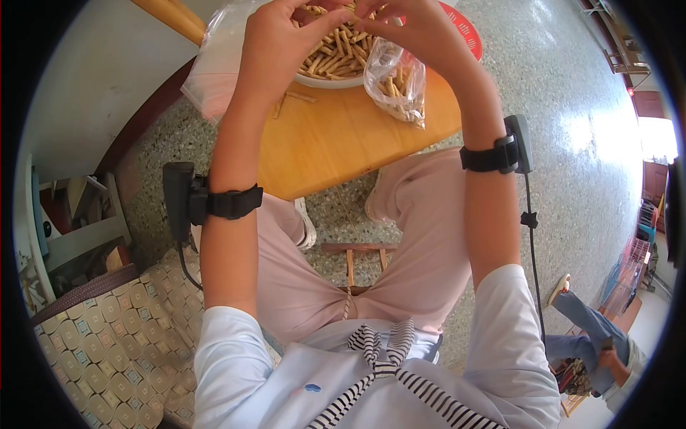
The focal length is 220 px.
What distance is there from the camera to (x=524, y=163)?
0.615 ft

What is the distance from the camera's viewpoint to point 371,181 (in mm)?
755

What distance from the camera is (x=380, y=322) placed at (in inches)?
14.03

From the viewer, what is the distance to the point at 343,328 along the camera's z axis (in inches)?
13.77

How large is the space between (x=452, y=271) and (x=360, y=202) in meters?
0.508

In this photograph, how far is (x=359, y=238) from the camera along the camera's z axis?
80.1 centimetres

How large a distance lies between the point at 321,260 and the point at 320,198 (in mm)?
234

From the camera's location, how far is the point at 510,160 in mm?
170

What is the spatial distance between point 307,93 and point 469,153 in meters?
0.248

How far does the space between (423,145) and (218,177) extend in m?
0.296

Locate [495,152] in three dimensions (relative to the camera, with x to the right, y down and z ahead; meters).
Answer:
(0.143, -0.059, 0.174)

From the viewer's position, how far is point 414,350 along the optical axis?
33.5 cm

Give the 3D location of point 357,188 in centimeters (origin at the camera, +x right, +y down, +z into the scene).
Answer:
(3.1, -8.5, 75.8)

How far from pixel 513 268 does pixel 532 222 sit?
72 millimetres

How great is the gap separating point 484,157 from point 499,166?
19mm

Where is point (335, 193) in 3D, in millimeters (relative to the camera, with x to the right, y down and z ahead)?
(-44, -68, 761)

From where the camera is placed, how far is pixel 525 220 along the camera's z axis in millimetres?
216

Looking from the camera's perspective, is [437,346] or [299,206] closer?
[437,346]

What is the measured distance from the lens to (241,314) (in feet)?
0.652
